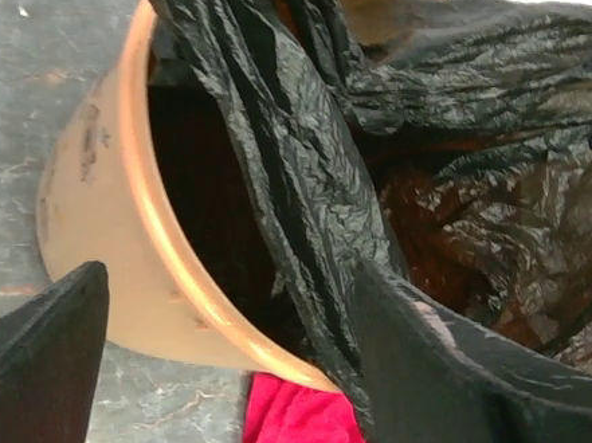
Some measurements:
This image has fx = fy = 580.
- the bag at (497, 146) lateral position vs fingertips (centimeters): 13.9 right
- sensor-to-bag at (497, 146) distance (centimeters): 30.1
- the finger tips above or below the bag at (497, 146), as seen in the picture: below
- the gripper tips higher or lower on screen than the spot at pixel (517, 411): higher
